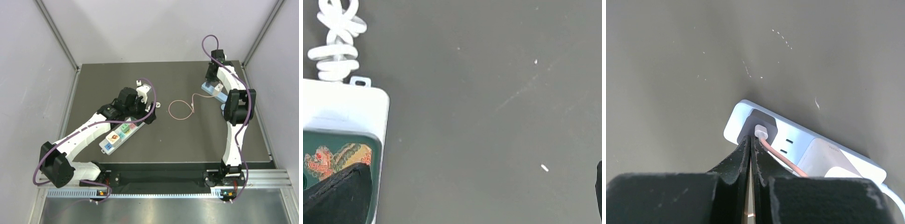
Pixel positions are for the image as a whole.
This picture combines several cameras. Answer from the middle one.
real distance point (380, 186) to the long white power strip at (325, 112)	7 centimeters
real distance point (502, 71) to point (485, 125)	5 centimeters
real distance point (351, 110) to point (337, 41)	5 centimeters
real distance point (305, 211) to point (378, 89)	19 centimeters
